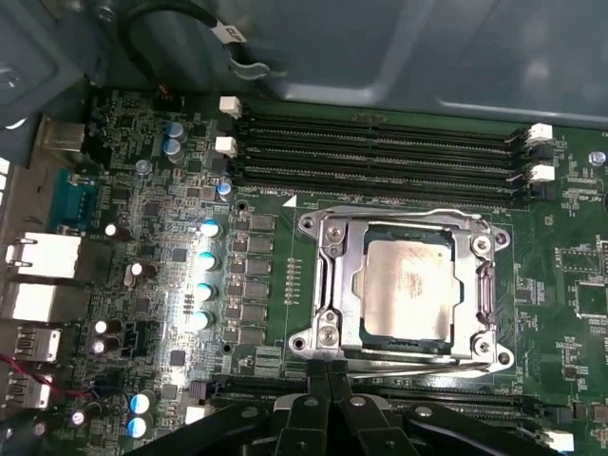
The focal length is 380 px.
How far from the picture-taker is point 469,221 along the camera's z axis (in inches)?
7.06

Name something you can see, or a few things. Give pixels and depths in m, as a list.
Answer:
- cpu (411, 289): 0.168 m
- cover (403, 219): 0.181 m

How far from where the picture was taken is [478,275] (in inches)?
6.80

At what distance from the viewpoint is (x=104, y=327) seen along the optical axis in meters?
0.157

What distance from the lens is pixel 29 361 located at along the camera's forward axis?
0.151 m

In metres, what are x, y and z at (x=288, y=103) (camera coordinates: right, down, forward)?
(-0.007, -0.066, 0.192)

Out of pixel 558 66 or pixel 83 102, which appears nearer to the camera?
pixel 558 66

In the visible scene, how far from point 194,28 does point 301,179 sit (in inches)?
3.05

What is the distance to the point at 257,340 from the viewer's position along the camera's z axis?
6.55 inches

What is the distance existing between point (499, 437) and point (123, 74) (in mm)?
201

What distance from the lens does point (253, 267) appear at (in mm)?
169

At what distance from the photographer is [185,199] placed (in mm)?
181

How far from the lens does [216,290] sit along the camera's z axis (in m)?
0.173

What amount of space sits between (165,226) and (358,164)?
0.317 feet

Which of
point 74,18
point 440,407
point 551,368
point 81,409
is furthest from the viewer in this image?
point 551,368

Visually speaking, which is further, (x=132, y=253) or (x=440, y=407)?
(x=132, y=253)

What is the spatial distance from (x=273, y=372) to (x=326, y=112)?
128 millimetres

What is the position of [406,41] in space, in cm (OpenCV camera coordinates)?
(4.1, -7.5, 14.8)
